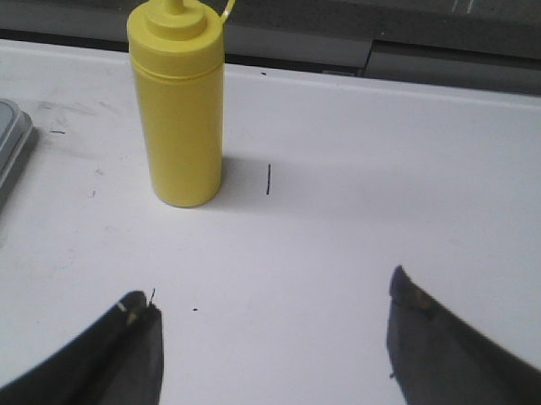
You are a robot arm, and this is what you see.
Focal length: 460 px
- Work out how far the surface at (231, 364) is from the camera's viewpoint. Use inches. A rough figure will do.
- The surface at (231, 364) has a depth from the camera of 13 in.
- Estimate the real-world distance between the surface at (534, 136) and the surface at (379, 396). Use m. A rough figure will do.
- The surface at (534, 136) and the surface at (379, 396) are 0.35 m apart.
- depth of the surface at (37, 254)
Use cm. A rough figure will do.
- The range from the camera to the surface at (37, 254) is 36 cm.
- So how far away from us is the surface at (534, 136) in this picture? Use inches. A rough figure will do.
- The camera is separated from the surface at (534, 136) by 20 in.
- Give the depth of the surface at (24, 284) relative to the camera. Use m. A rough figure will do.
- The camera sees the surface at (24, 284) at a depth of 0.35 m.
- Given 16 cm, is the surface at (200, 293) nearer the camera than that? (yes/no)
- No
